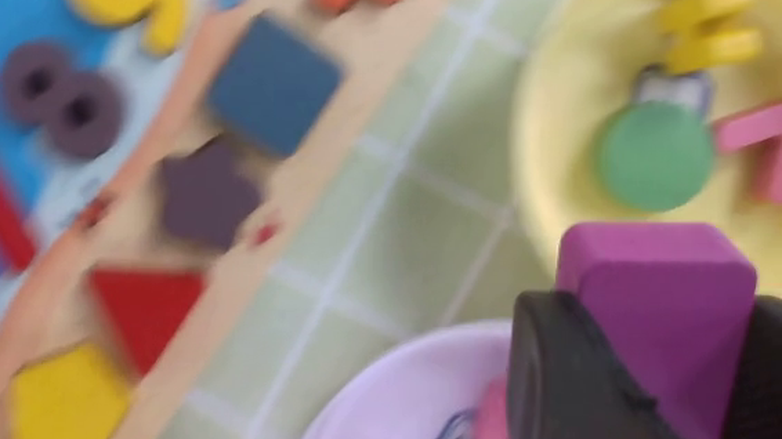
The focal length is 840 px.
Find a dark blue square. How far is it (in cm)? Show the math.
Pixel: (272, 83)
Edge pixels: (238, 136), (305, 40)
Apparent span = √((305 - 238)² + (136 - 40)²) = 117 px
Physical span ≈ 3.6 cm
Depth = focal length × physical span / apparent span = 840 × 3.6 / 117 = 25.8 cm
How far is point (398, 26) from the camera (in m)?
0.262
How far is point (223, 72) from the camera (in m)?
0.253
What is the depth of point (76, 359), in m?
0.257
